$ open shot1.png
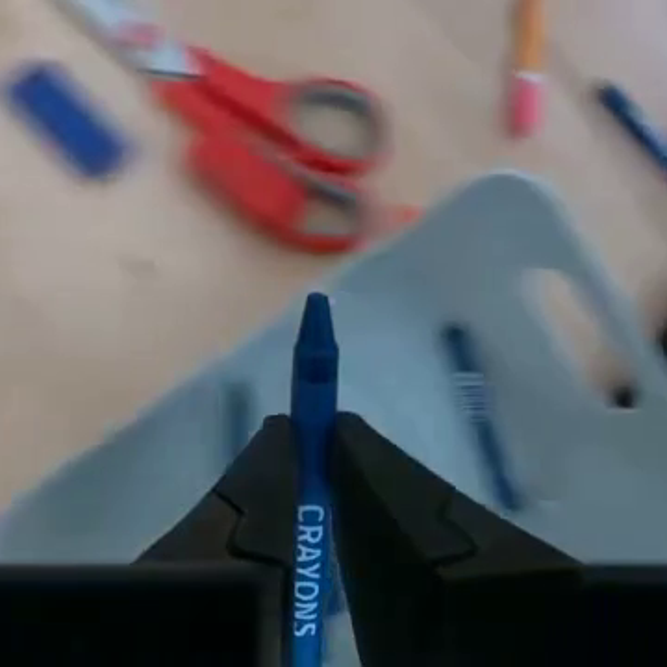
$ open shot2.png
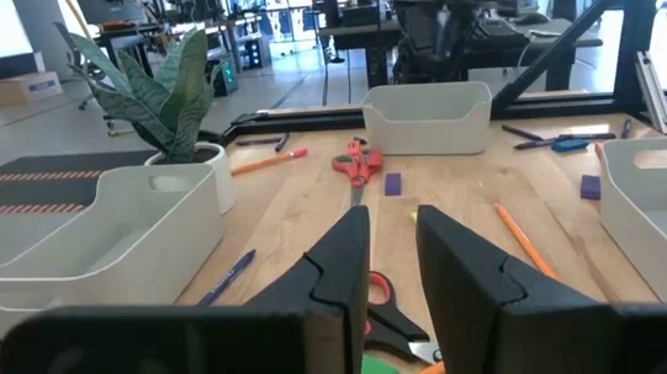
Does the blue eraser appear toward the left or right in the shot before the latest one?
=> left
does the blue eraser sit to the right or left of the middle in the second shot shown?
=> right
